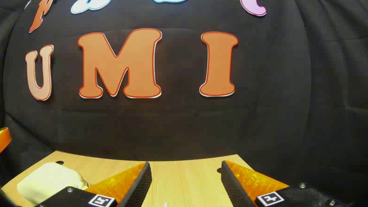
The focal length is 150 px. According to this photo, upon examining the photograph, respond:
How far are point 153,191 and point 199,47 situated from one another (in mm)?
662

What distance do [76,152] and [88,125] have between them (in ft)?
0.818

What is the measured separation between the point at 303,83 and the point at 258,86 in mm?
241

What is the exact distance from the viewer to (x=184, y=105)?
24.39 inches

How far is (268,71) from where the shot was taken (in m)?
0.631

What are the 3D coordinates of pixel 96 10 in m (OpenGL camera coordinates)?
(-0.389, 0.462, -0.453)

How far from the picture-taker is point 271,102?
671mm

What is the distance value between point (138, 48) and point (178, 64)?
172 mm

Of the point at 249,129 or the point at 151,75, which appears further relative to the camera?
the point at 249,129

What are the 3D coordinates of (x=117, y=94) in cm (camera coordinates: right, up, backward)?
(-27.0, 4.0, -56.7)

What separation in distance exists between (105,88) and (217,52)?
1.614 feet

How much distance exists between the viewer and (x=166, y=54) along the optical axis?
0.548 meters

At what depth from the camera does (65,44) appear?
47.1cm

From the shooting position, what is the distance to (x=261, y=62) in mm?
615

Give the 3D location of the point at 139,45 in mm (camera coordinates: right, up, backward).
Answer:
(-171, 253, -519)

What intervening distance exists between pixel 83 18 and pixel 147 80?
468 millimetres

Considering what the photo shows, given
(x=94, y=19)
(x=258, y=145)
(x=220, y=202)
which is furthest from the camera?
(x=258, y=145)

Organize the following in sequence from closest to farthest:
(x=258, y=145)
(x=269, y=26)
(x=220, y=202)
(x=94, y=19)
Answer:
(x=220, y=202) < (x=94, y=19) < (x=269, y=26) < (x=258, y=145)

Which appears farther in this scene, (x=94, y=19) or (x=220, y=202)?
(x=94, y=19)

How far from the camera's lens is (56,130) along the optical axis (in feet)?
1.898

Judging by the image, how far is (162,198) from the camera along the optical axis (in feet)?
1.393

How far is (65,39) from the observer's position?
1.526 feet
